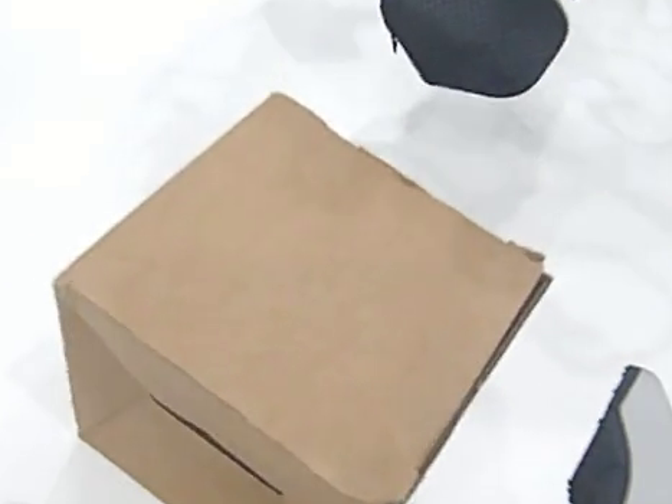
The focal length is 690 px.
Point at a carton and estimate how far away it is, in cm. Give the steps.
Position in the image: (298, 343)
Endpoints: (137, 209), (440, 450)
Apparent span = sqrt((440 - 137)^2 + (450 - 209)^2) = 387 px
Actual span: about 8.0 cm
Distance from the camera = focal length * actual span / apparent span = 690 * 8.0 / 387 = 14.3 cm
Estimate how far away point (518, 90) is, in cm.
22.0
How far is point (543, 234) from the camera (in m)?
0.282
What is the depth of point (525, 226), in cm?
28.3
